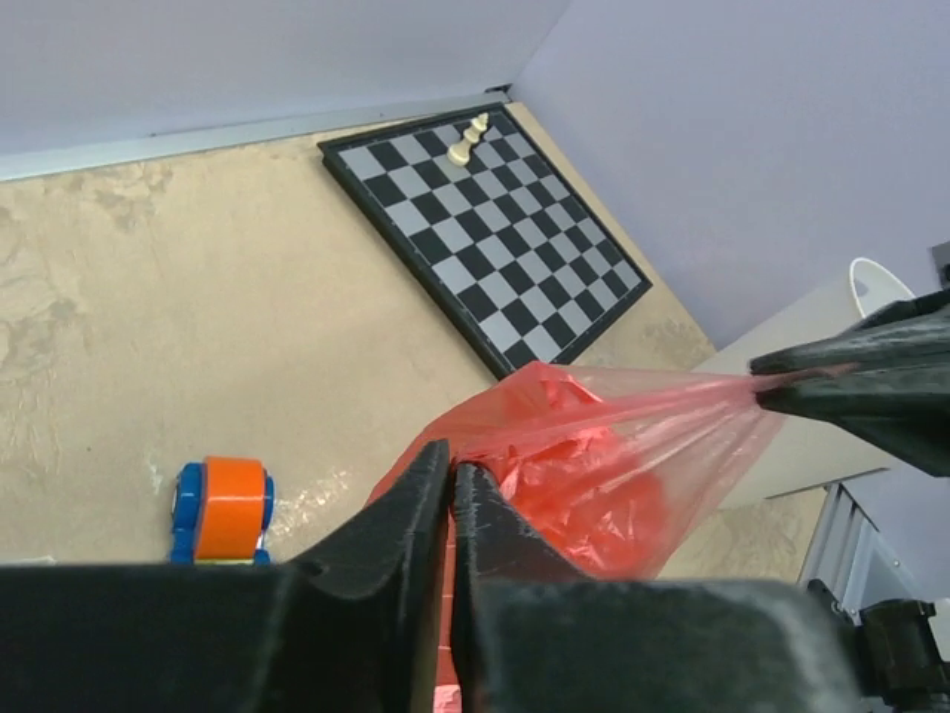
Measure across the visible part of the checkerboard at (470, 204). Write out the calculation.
True size: about 31.5 cm
Opposite edges: (405, 124), (587, 346)
Apparent size = sqrt((587 - 405)^2 + (346 - 124)^2) = 287 px
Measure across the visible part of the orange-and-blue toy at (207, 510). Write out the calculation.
True size: about 5.6 cm
Opposite edges: (172, 508), (270, 514)
Apparent size = sqrt((270 - 172)^2 + (514 - 508)^2) = 98 px
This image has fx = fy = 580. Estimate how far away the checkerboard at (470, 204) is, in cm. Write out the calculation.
Depth = focal length * true size / apparent size = 580 * 31.5 / 287 = 63.7 cm
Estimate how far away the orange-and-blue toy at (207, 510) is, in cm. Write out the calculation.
Depth = focal length * true size / apparent size = 580 * 5.6 / 98 = 33.1 cm
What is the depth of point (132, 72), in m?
0.44
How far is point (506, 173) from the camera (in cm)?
69.6
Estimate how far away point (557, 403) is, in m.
0.16
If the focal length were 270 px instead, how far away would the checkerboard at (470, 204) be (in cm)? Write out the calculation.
Depth = focal length * true size / apparent size = 270 * 31.5 / 287 = 29.6 cm
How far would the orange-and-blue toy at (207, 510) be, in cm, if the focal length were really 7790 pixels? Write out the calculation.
Depth = focal length * true size / apparent size = 7790 * 5.6 / 98 = 445.1 cm
